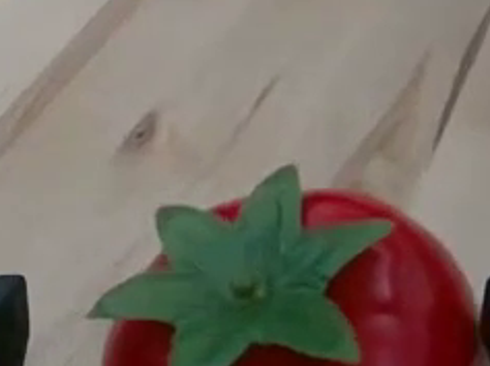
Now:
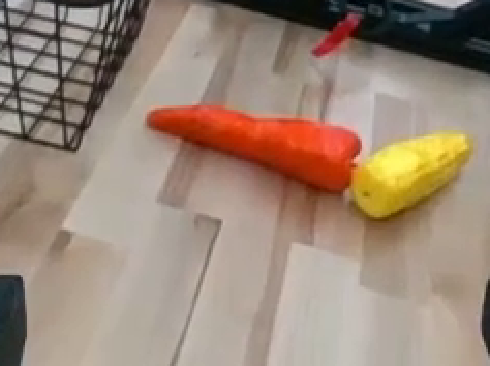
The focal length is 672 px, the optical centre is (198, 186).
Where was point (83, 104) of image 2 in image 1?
out of view
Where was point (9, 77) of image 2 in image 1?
out of view
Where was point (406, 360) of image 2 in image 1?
out of view
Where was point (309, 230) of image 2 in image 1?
out of view
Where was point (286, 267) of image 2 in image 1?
out of view
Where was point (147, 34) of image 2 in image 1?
out of view
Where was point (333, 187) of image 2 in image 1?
out of view
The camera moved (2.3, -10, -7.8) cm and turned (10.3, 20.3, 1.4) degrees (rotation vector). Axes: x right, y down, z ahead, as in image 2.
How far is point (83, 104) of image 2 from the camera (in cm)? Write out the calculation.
In image 1: out of view, so can't triangulate
Depth by eye ≈ 46.7 cm
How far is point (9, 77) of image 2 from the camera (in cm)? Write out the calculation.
In image 1: out of view, so can't triangulate
Depth by eye ≈ 48.5 cm
